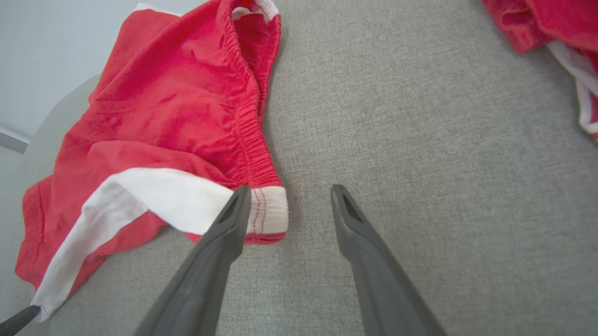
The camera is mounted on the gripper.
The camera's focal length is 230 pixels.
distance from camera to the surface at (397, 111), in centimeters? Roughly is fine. Around 13 centimeters.
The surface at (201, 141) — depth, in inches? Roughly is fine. Around 6 inches.
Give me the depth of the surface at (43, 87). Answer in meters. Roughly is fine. Around 0.65 meters.
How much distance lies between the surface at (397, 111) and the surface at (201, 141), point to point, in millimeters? Around 127 millimeters.
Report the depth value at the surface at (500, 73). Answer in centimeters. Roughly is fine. Around 12 centimeters.
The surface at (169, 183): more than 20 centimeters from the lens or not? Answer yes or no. No.
